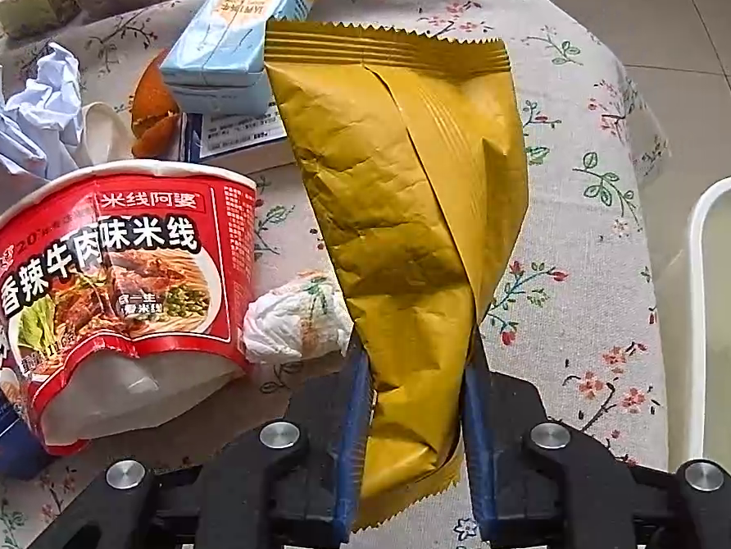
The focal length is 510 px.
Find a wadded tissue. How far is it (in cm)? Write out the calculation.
Position in the image: (295, 315)
Edges: (287, 283), (303, 360)
Apparent span = sqrt((303 - 287)^2 + (360 - 283)^2) = 79 px
Real span: about 2.9 cm
Depth = focal length * real span / apparent span = 510 * 2.9 / 79 = 18.7 cm
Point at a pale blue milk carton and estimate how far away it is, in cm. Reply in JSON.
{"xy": [244, 23], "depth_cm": 22.1}
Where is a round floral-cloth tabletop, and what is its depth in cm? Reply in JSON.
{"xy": [583, 203], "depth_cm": 22.1}
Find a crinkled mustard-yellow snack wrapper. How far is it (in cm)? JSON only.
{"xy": [410, 203], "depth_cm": 10.1}
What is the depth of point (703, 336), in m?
0.187
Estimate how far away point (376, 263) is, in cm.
10.3
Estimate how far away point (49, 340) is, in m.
0.132
